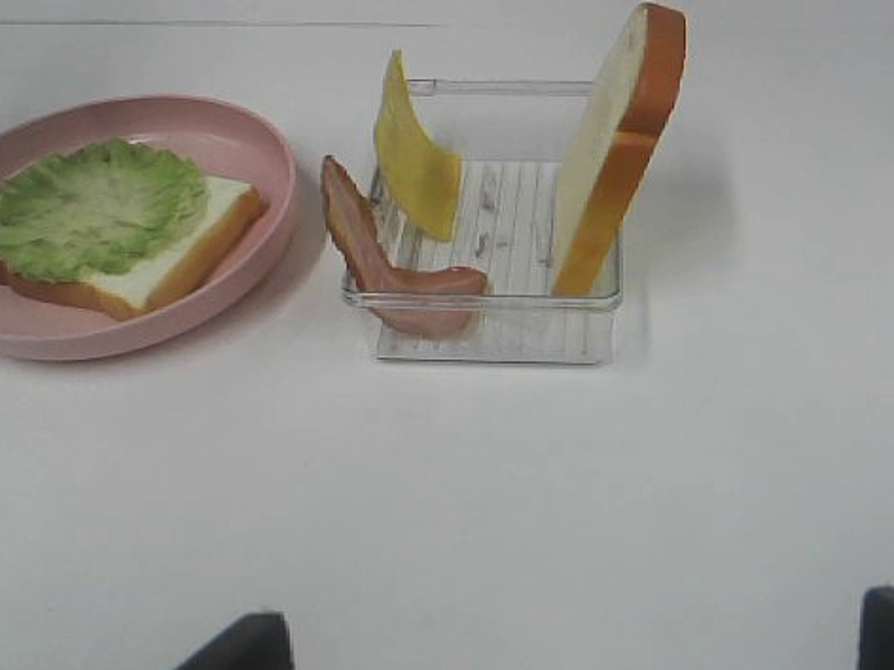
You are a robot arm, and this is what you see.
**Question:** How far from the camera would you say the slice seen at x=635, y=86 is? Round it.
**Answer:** About 42 cm from the camera.

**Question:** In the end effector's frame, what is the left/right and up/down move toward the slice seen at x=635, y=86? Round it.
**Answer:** Move the gripper 4 cm right and 6 cm up.

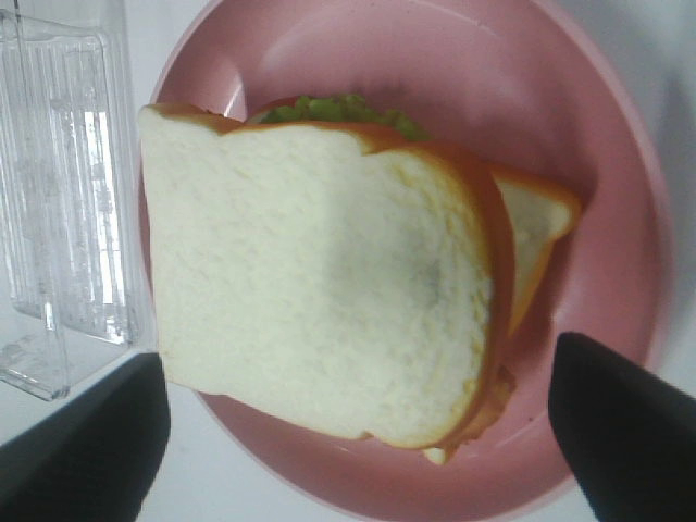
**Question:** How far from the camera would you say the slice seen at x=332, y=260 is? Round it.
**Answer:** About 16 cm from the camera.

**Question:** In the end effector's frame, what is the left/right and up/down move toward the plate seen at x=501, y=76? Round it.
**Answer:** Move the gripper 5 cm right and 6 cm up.

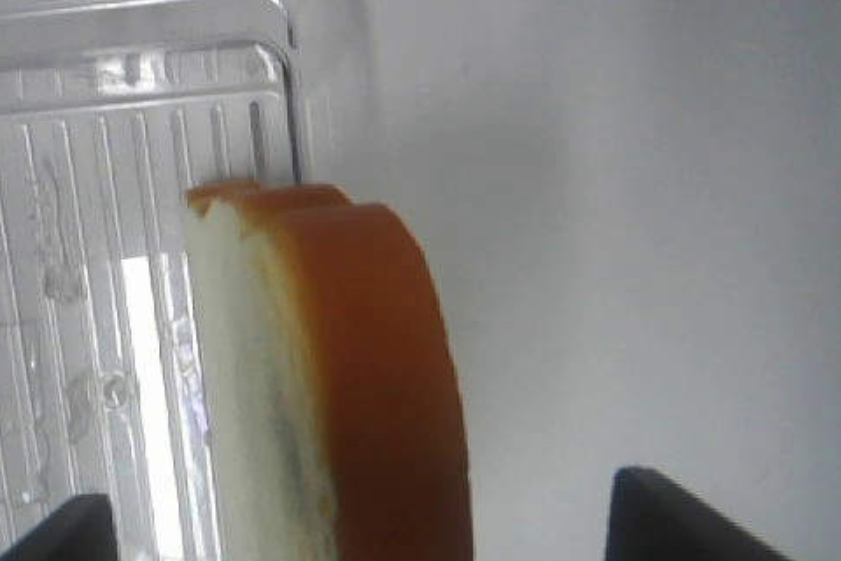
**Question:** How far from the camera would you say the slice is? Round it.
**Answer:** About 11 cm from the camera.

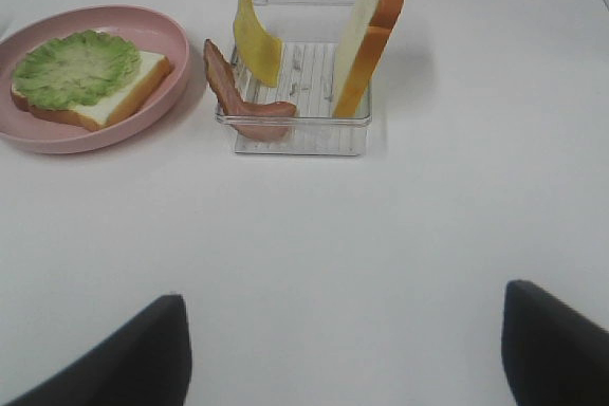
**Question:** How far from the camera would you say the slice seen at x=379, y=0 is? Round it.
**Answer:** About 42 cm from the camera.

